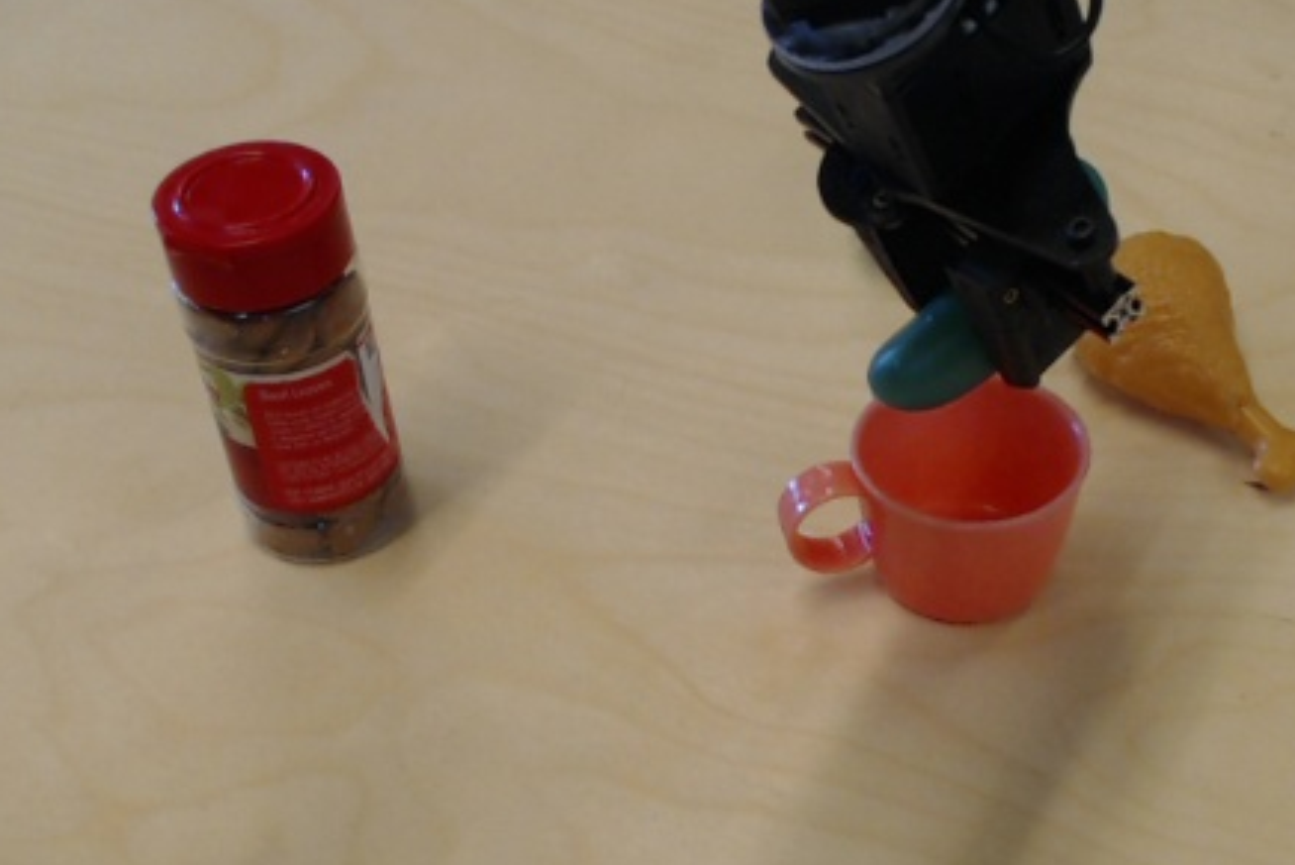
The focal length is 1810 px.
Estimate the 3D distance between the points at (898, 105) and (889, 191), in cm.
3.4
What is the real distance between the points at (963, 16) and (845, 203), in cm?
7.4
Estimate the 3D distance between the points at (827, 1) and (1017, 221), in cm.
6.0
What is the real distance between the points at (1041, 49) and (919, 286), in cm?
8.1
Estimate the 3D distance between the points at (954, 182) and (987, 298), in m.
0.026
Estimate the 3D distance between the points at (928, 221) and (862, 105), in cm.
6.6
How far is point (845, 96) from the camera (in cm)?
36.0
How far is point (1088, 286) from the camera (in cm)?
36.3
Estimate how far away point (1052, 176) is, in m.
0.360
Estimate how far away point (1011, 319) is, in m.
0.382
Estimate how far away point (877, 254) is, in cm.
42.3
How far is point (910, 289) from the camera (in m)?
0.430
